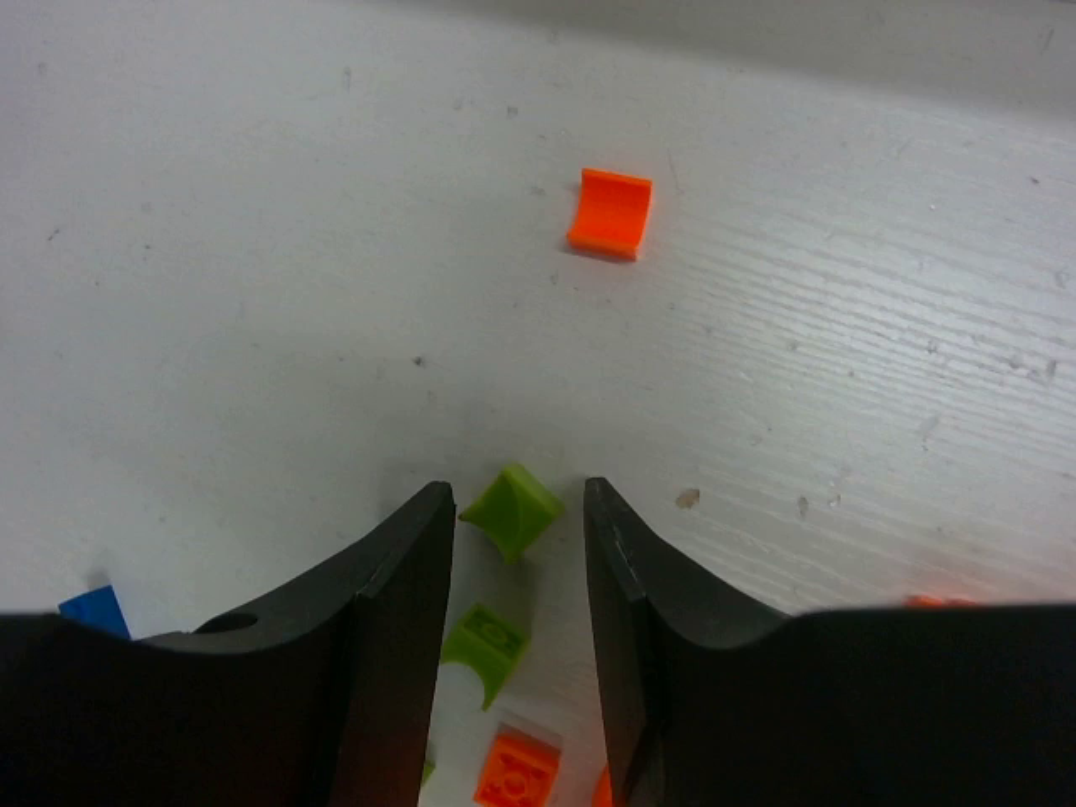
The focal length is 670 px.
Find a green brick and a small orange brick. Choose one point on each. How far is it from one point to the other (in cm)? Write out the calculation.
Green brick: at (516, 508), depth: about 15.4 cm
Small orange brick: at (522, 764), depth: about 15.4 cm
Difference across the image: about 6.0 cm
Depth difference = 15.4 - 15.4 = 0.0 cm
Total distance = sqrt(difference across the image^2 + depth difference^2) = sqrt(6.0^2 + 0.0^2) = 6.0 cm
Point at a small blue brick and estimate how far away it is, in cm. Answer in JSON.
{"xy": [94, 609], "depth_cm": 17.0}
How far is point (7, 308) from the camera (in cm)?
18.2
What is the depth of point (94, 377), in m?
0.18
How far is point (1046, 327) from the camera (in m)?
0.14
